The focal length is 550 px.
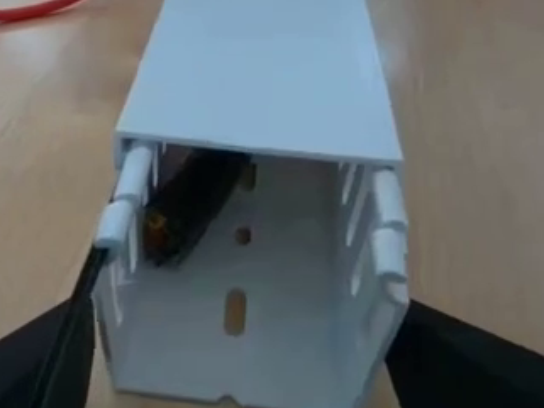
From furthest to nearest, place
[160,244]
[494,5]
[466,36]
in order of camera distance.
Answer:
[494,5], [466,36], [160,244]

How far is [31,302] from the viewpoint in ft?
0.406

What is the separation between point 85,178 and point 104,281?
76mm

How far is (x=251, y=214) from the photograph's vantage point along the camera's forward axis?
0.150 metres

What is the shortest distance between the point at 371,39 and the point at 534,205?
8.0cm

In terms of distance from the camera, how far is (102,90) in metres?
0.192

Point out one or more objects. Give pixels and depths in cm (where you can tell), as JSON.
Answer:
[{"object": "single red wire", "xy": [14, 14]}, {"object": "white slotted channel", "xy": [261, 53], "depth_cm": 11.8}, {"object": "small dark connector", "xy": [190, 207], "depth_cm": 13.2}]

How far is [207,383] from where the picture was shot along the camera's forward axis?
0.113 metres

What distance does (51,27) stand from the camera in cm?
22.2

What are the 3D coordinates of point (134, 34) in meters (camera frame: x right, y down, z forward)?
(-0.057, -0.070, 0.225)

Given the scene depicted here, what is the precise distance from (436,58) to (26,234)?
17.5cm

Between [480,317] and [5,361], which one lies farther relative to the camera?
[480,317]

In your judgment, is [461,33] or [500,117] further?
[461,33]

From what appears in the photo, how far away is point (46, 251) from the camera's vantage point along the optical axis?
0.136 metres

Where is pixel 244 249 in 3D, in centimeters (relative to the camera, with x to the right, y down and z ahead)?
(-0.7, 1.2, 14.1)

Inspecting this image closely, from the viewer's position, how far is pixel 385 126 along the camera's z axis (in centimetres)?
10.3

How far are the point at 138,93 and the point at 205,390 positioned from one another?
0.062m

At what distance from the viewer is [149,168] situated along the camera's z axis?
97 millimetres
